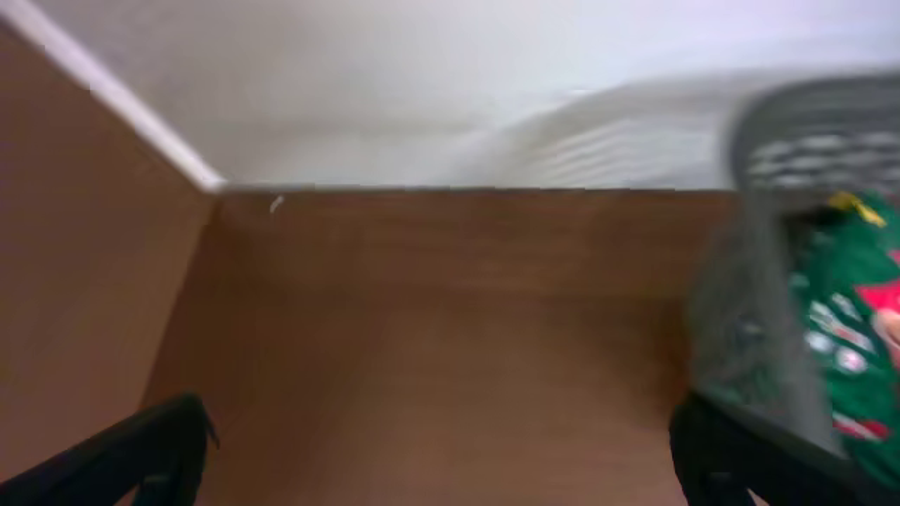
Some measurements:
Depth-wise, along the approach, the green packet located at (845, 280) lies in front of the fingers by 25cm.
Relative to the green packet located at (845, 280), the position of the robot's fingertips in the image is lower.
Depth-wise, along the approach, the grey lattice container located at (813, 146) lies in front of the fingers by 27cm.
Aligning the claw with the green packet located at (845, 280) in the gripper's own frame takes 32cm right and 11cm down.
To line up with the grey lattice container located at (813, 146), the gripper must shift right.
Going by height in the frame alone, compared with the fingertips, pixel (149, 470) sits lower.
